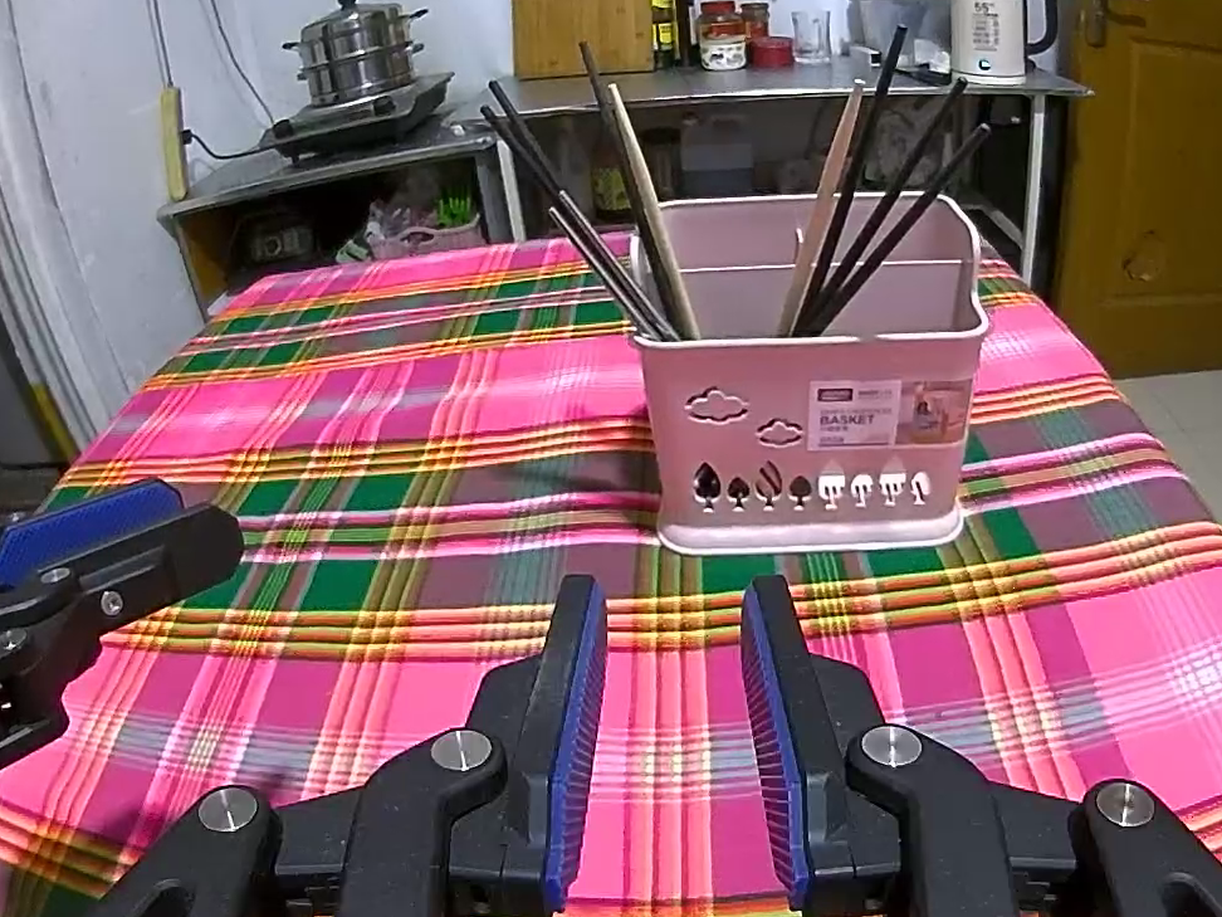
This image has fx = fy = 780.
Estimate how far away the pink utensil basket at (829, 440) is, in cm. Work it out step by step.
True span: about 13.9 cm
Opposite edges: (643, 377), (977, 368)
Apparent span = sqrt((977 - 643)^2 + (377 - 368)^2) = 334 px
Distance = focal length * true span / apparent span = 780 * 13.9 / 334 = 32.5 cm
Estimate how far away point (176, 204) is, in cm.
132.4
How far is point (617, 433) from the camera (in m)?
0.450
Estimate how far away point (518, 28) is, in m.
1.589
